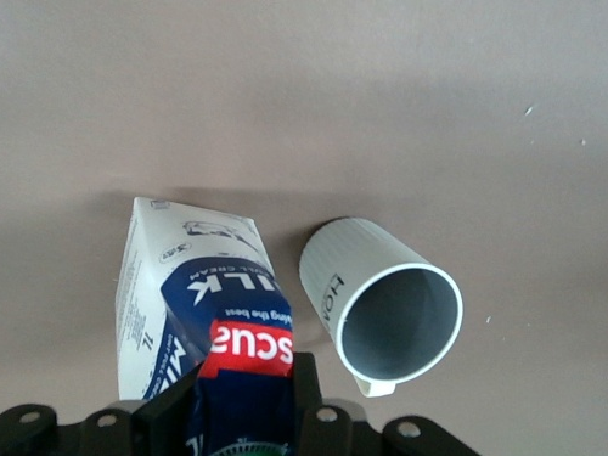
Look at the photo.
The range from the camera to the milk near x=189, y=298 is 17.2 cm.
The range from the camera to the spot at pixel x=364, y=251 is 30.6 cm.
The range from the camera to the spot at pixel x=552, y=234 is 42.0 cm.
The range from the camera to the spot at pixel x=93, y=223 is 31.2 cm.
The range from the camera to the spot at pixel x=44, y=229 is 30.5 cm.
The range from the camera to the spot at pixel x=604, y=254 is 44.5 cm.
